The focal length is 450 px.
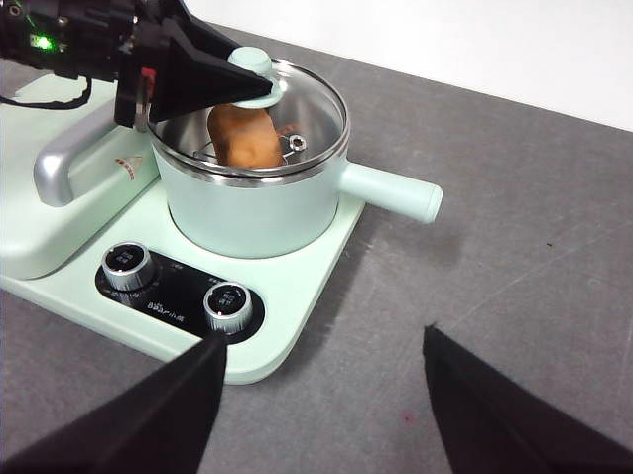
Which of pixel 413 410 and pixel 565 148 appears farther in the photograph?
pixel 565 148

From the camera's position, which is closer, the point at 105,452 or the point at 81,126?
the point at 105,452

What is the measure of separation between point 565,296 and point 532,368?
9.8 cm

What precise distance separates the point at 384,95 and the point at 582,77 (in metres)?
0.286

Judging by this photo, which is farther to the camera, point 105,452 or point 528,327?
point 528,327

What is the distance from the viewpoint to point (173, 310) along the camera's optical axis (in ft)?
1.100

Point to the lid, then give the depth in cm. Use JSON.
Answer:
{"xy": [297, 119], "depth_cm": 39.4}

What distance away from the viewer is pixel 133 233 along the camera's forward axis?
1.266 ft

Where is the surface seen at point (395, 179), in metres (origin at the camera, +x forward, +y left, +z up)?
(0.360, -0.064, 0.046)

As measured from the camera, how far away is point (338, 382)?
0.367 metres

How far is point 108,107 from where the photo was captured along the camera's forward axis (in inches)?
15.11

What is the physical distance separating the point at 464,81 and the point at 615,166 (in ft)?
0.832

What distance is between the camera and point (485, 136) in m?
0.627

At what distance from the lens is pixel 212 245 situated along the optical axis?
1.218 feet

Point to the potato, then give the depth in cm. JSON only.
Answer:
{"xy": [246, 136], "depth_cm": 35.0}

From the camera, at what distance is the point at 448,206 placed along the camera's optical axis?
52.1cm

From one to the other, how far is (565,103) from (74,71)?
665mm

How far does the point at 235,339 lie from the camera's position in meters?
0.322

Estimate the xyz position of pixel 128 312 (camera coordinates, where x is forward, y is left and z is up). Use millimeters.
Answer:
(333, 138, -56)
